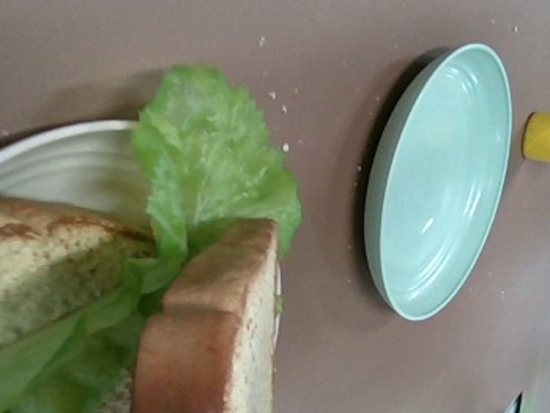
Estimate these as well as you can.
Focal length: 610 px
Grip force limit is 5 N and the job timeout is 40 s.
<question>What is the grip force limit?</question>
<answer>5 N</answer>
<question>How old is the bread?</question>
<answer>Can't tell from the photo.</answer>
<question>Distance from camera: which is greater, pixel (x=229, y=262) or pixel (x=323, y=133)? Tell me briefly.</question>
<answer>Pixel (x=323, y=133) is more distant.</answer>
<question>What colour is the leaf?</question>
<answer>The leaf is green.</answer>
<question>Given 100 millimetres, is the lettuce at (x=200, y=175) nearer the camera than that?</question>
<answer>nope</answer>
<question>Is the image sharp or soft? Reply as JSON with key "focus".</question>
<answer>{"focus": "soft"}</answer>
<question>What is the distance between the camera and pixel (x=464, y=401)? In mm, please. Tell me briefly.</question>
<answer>Estimated at 706 millimetres.</answer>
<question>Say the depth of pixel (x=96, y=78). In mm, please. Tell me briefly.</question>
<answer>Around 242 millimetres.</answer>
